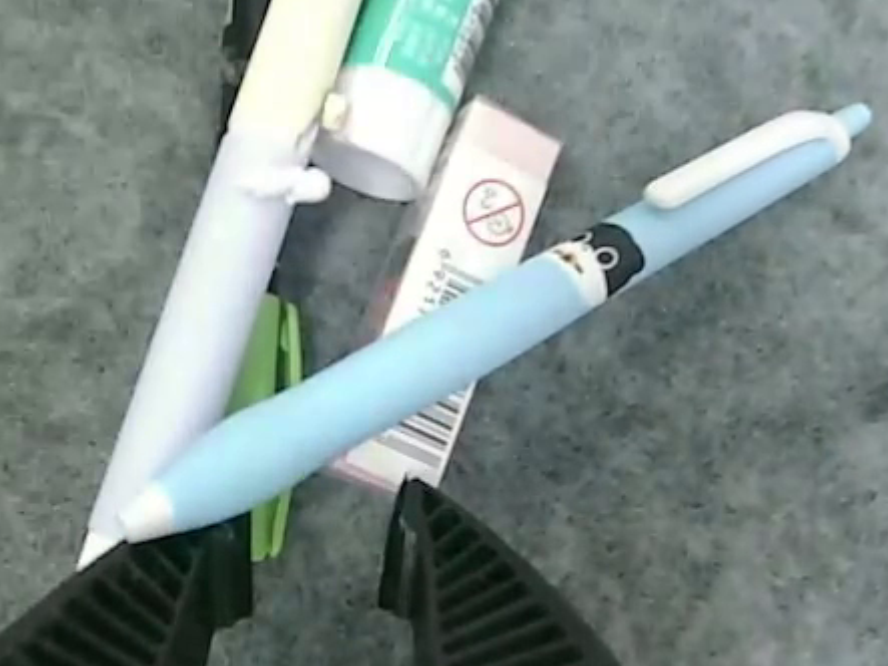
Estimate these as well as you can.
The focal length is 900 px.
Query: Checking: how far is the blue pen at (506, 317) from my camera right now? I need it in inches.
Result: 4.8 in
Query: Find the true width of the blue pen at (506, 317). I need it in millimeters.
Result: 11 mm
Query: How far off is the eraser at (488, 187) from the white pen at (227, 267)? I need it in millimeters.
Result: 40 mm
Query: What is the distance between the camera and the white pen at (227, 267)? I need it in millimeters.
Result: 117 mm
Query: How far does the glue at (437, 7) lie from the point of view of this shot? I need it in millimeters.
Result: 127 mm
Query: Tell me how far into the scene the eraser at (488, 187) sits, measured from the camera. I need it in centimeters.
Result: 12.9 cm
